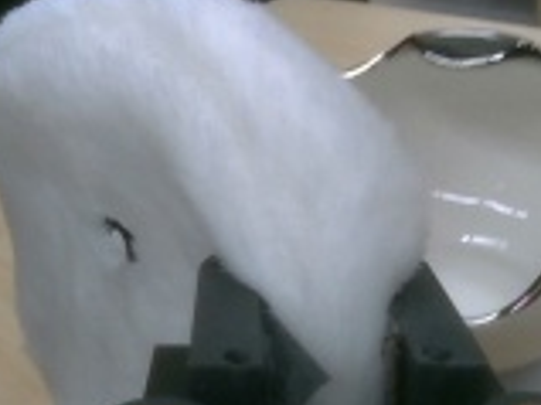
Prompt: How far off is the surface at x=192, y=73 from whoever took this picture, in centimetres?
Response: It's about 9.1 centimetres away.

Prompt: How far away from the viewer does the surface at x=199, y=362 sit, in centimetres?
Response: 7.1 centimetres or so.

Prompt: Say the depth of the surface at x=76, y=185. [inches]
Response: I'd say 4.3 inches.

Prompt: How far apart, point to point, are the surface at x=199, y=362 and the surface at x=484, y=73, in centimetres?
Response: Approximately 23.7 centimetres.

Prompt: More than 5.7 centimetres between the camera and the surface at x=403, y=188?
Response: Yep.

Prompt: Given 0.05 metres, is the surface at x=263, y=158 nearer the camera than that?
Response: Nope.

